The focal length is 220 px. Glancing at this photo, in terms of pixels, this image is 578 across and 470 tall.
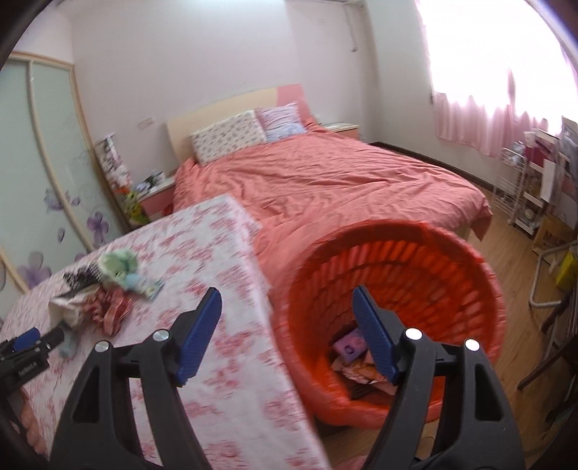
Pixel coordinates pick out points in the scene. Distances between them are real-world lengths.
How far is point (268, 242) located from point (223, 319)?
19.83 inches

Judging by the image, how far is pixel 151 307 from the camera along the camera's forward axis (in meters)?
0.25

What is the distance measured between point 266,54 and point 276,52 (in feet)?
0.40

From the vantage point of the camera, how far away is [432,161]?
6.966 feet

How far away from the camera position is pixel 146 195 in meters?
1.75

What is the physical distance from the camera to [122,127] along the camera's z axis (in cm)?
161.4

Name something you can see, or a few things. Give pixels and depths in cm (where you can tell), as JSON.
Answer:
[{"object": "salmon cover", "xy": [325, 181], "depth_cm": 107.6}, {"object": "rack", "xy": [524, 188]}, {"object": "orange basket", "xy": [452, 260], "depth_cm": 25.5}]

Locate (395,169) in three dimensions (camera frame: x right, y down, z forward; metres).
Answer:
(0.572, -0.355, 1.042)

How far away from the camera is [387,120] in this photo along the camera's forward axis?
249.3 centimetres

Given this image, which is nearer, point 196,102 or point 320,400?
point 320,400

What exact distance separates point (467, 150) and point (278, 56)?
2260mm

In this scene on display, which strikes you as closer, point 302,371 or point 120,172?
point 302,371

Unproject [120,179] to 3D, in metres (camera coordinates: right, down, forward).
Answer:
(-1.669, -0.567, 1.697)

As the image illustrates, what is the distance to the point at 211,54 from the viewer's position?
63.41 inches

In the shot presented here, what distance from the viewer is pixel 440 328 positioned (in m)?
0.28

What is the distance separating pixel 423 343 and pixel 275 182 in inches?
47.01

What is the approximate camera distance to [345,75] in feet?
7.28

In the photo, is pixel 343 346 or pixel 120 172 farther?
pixel 120 172
